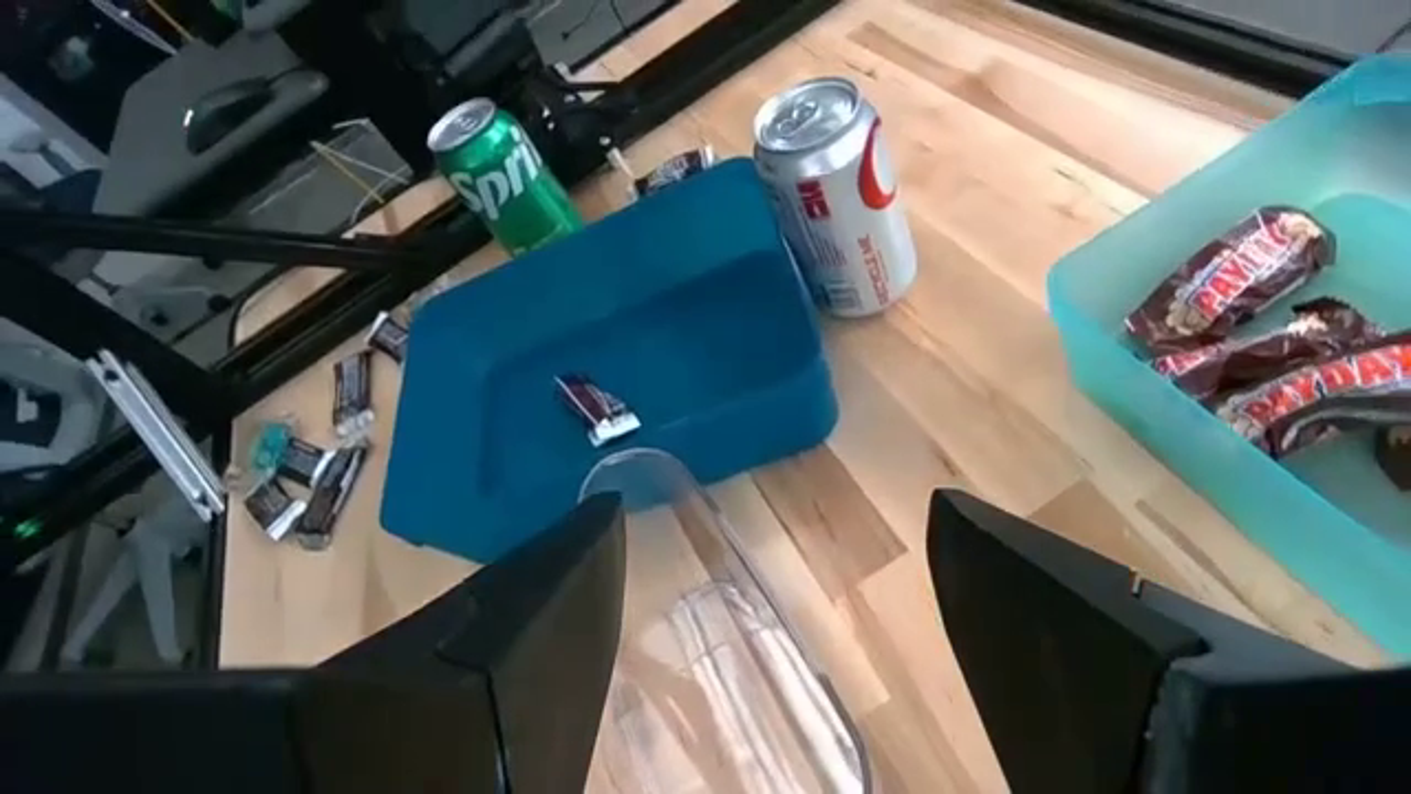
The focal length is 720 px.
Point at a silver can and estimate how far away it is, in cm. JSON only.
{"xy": [821, 151], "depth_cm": 33.1}
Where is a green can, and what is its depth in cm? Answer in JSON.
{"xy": [501, 179], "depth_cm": 49.7}
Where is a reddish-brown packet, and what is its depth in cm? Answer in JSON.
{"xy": [1257, 263], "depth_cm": 31.3}
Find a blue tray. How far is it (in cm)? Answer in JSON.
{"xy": [658, 305], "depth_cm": 49.4}
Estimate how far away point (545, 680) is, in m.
0.070
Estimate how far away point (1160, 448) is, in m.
0.302
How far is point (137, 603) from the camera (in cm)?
181.2
